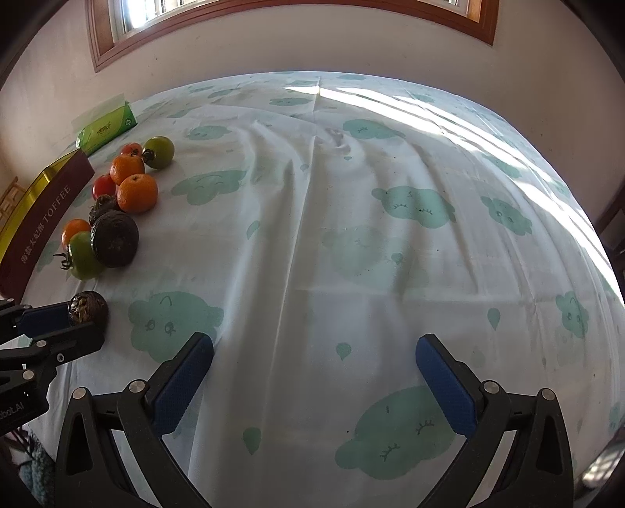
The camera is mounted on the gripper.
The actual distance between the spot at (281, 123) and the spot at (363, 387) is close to 27.0 centimeters.
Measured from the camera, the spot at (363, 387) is 10.0 centimeters away.
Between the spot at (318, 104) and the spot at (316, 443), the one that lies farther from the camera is the spot at (318, 104).
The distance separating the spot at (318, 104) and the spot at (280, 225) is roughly 24.0 centimeters.
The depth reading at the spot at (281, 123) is 24.3 centimeters.
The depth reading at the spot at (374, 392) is 9.8 centimeters.
